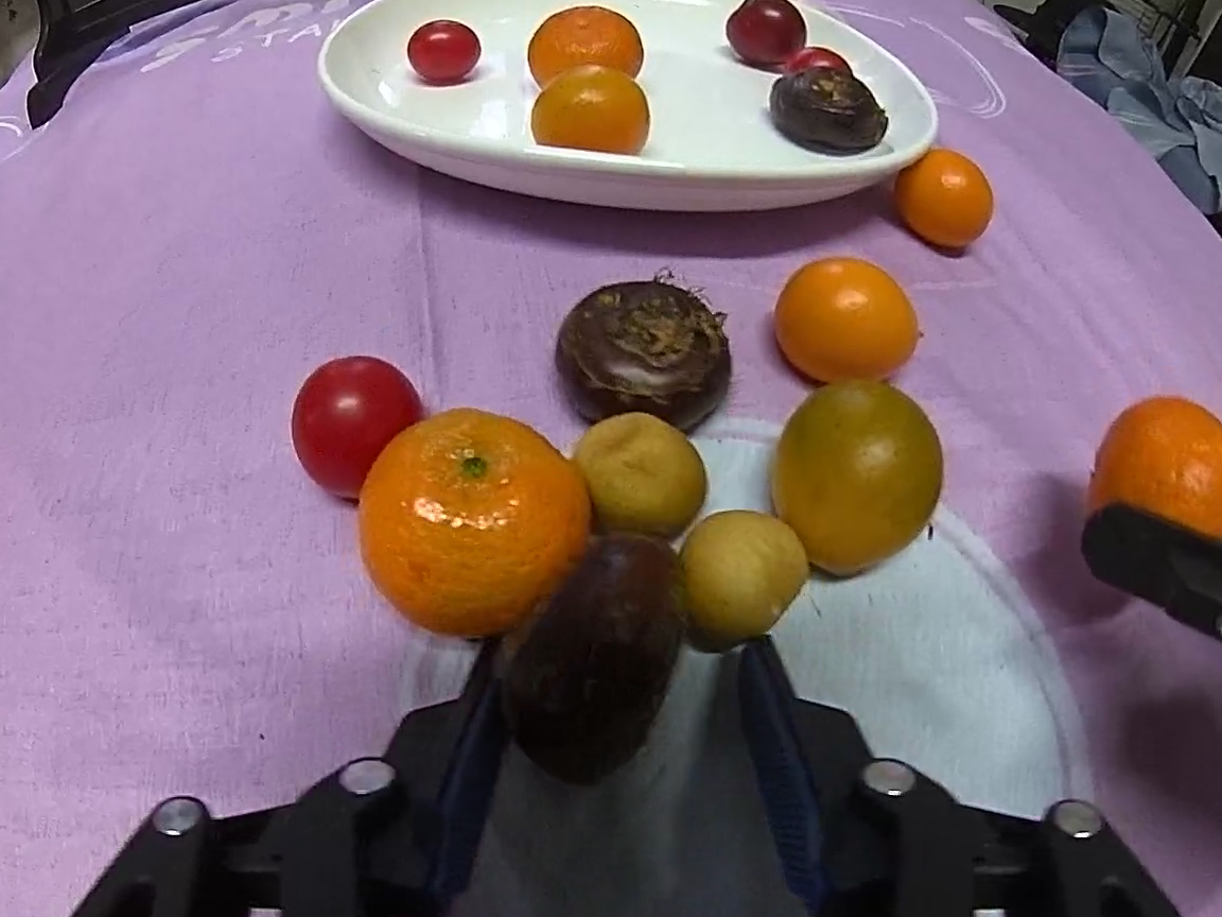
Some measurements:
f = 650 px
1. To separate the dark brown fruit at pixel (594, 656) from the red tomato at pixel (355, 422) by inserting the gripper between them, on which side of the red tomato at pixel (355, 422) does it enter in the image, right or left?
Right.
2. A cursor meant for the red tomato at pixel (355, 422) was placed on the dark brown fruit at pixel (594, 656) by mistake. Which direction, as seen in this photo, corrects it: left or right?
Left.
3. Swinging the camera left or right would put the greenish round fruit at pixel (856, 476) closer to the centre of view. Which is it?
Right.
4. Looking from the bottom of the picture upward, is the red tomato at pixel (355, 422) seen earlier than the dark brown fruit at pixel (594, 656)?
No.
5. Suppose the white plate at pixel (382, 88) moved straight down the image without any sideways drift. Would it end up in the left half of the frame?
Yes.
